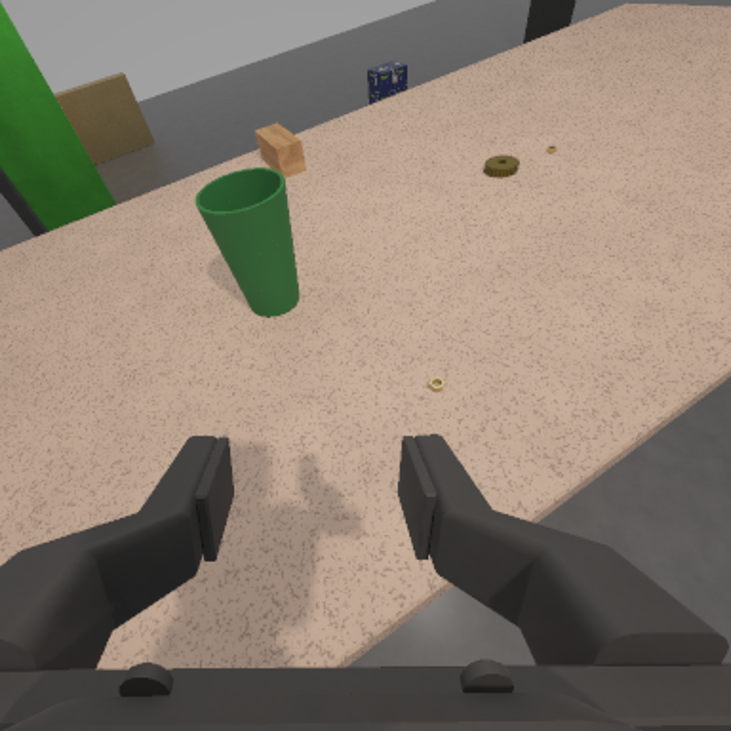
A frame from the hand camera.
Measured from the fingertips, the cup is 24.0 centimeters away.
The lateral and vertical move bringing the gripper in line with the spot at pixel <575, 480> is 15.0 centimeters to the right and 9.2 centimeters down.
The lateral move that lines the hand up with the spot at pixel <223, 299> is 9.1 centimeters to the left.
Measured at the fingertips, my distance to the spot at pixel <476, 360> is 23.7 centimeters.
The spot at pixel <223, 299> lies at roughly 39.7 centimeters from the camera.
